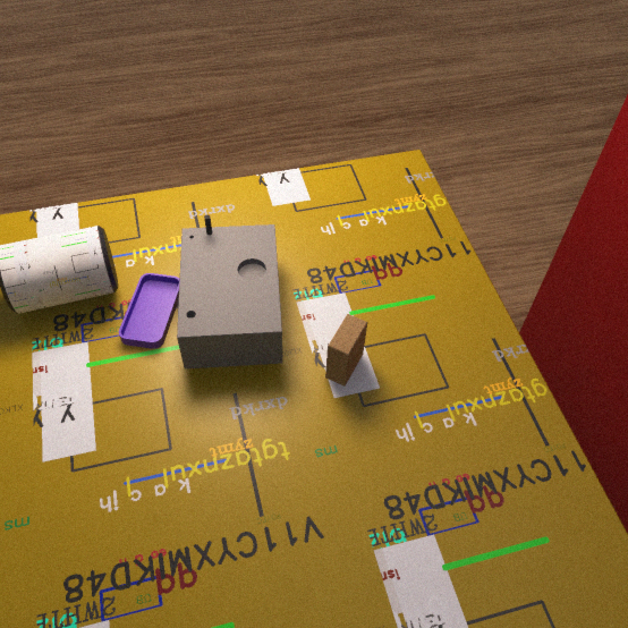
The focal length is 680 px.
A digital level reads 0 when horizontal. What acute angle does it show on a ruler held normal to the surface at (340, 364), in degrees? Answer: 0
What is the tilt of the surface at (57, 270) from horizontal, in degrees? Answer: 45
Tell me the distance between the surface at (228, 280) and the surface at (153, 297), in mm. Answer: 106
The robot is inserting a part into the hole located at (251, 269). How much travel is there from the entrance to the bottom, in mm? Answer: 8
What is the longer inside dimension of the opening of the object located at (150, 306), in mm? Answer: 86
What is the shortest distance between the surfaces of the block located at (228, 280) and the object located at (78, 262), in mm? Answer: 71
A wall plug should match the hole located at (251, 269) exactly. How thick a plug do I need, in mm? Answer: 30
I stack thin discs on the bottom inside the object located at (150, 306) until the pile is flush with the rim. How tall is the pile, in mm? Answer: 10
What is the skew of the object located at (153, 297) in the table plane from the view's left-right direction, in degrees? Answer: 81
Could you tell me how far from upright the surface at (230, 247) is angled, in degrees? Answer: 90
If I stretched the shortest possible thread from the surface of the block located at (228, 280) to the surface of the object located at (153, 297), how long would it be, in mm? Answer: 5
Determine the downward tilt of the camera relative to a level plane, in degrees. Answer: 53
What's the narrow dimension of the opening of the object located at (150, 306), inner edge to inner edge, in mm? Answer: 42
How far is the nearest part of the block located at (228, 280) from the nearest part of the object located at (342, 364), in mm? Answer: 47
